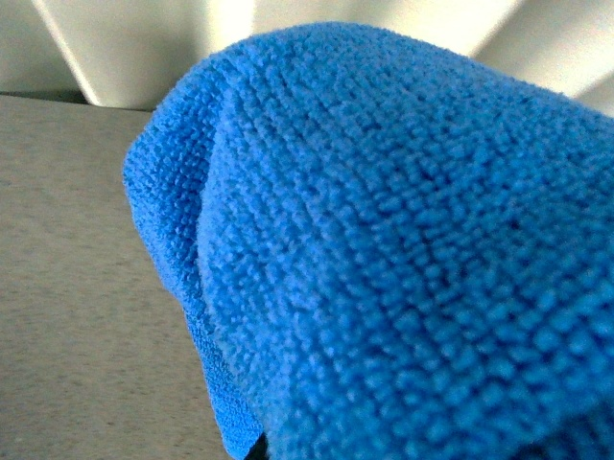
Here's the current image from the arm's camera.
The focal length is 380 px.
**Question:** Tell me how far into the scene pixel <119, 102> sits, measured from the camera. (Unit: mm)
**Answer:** 441 millimeters

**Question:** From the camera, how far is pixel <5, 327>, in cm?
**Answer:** 36.1 centimeters

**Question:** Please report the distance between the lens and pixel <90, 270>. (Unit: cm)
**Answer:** 38.9 centimeters

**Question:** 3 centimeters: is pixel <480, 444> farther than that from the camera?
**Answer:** yes

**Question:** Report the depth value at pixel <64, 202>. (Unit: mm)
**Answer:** 403 millimeters

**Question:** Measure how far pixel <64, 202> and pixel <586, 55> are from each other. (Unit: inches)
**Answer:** 20.9 inches

